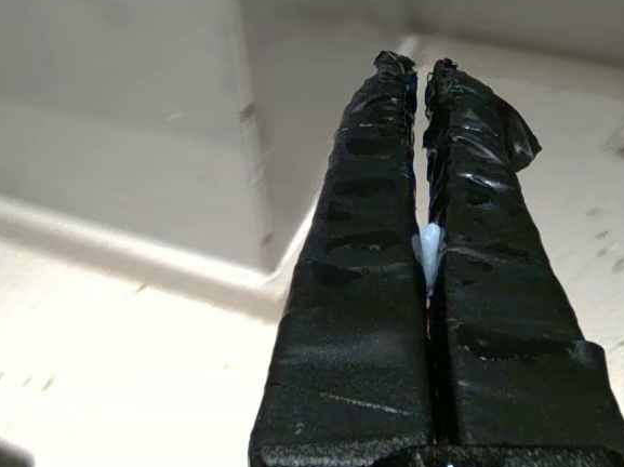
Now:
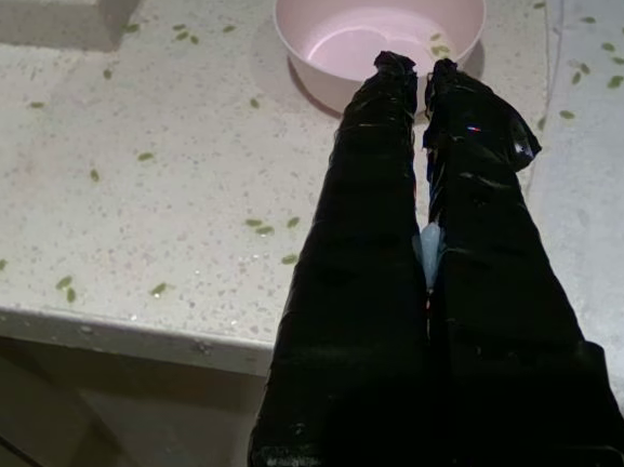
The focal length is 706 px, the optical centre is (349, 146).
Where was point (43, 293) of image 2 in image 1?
out of view
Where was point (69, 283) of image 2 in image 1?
out of view
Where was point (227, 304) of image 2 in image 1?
out of view
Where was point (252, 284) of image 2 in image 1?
out of view
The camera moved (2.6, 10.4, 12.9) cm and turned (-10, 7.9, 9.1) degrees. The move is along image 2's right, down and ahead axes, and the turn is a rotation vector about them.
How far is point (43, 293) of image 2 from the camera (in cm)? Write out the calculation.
Same point in image 1: out of view, so can't triangulate
Estimated depth ≈ 28.8 cm
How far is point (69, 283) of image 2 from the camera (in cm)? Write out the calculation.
Same point in image 1: out of view, so can't triangulate
Estimated depth ≈ 29.0 cm
